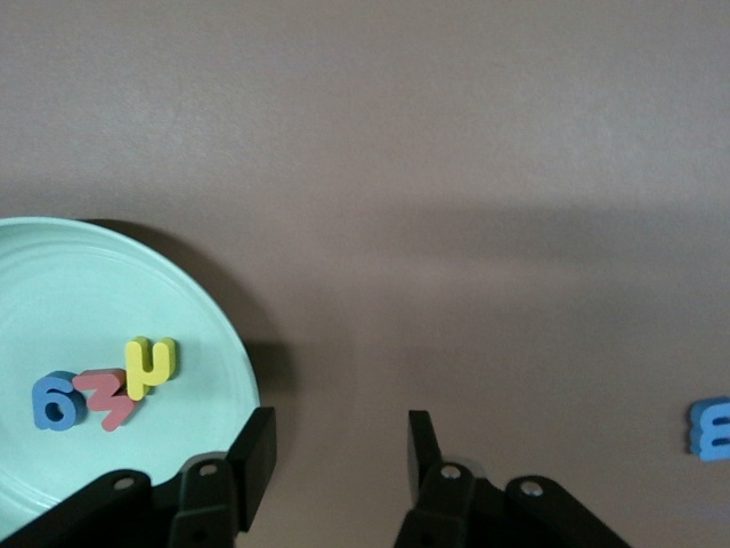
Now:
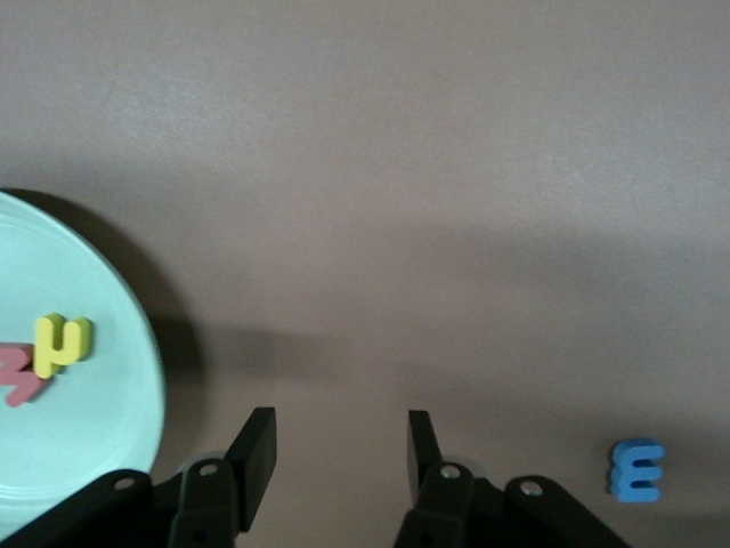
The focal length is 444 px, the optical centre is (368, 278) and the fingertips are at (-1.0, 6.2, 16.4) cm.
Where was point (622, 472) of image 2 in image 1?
[703, 431]
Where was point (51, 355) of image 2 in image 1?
[142, 377]
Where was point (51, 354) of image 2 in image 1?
[142, 376]
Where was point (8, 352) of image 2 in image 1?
[101, 378]
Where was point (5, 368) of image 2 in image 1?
[98, 394]
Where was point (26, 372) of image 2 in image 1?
[119, 396]
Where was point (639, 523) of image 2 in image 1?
[722, 479]
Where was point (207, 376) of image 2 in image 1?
[296, 383]
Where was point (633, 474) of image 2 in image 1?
[713, 432]
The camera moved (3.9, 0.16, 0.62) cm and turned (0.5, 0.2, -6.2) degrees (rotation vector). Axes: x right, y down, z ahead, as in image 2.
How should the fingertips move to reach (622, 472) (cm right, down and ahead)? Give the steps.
Match in image 1: (703, 431)
Lens distortion: small
With the camera's turn undone = (703, 431) rotated by (-0.5, -0.2, 6.2) degrees = (683, 470)
Shift in x = 683 - 622 = 61 px
Pixels from centre = 683 - 368 = 315 px
Depth = (focal length × move right - pixels from centre × move ahead) / shift = (444 × 3.9 - 315 × 0.62) / 61 = (1731.6 - 195.3) / 61 = 1536.3 / 61 = 25.2 cm
Right of the camera ≈ 14.6 cm
Down from the camera ≈ 11.1 cm
From the fingertips = (right, down, depth) - fingertips = (14.6, 11.1, 25.2) - (-1.0, 6.2, 16.4) = (15.6, 4.9, 8.8) cm
Between the fingers? no
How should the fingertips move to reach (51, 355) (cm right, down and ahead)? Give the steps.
Match in image 1: (142, 377)
Lens distortion: small
With the camera's turn undone = (142, 377) rotated by (-0.5, -0.2, 6.2) degrees = (130, 356)
Shift in x = 130 - 51 = 79 px
Pixels from centre = 130 - 368 = -238 px
Depth = (focal length × move right - pixels from centre × move ahead) / shift = (444 × 3.9 - (-238) × 0.62) / 79 = (1731.6 - (-147.56)) / 79 = 1879.16 / 79 = 23.8 cm
Right of the camera ≈ -17.2 cm
Down from the camera ≈ 4.2 cm
From the fingertips = (right, down, depth) - fingertips = (-17.2, 4.2, 23.8) - (-1.0, 6.2, 16.4) = (-16.2, -2.0, 7.4) cm
Between the fingers? no
